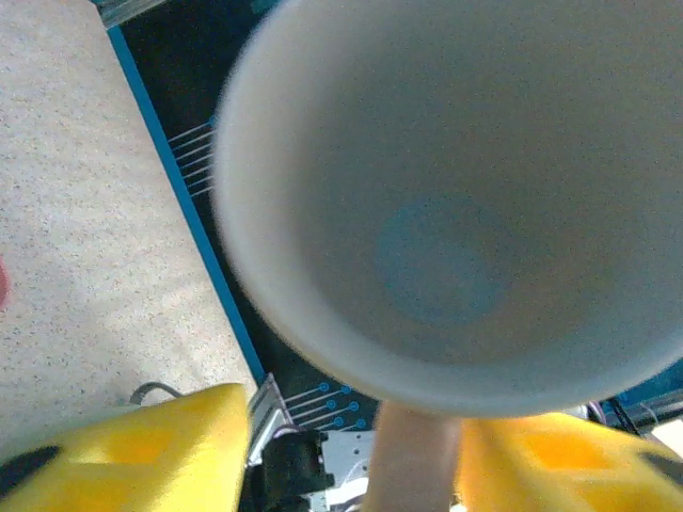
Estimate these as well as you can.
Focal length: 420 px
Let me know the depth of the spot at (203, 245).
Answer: 0.752 meters
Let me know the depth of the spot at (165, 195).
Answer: 0.664 meters
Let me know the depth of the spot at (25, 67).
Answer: 0.463 meters
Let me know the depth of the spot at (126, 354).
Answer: 0.445 meters
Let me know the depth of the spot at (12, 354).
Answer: 0.324 meters
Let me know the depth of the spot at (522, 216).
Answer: 0.104 meters
